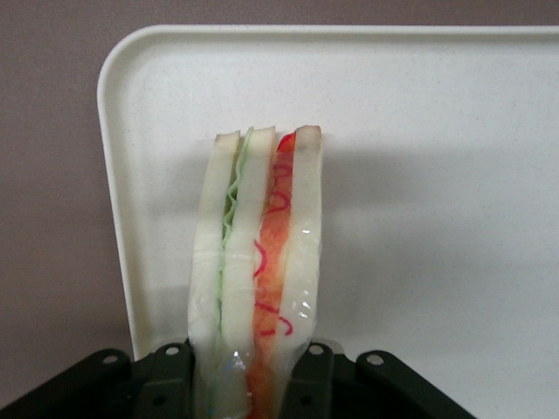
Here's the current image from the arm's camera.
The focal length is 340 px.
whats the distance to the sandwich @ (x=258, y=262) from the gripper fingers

47 millimetres

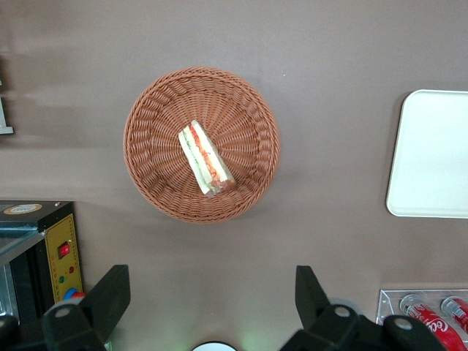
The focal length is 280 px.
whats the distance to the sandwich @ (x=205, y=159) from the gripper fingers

345 millimetres

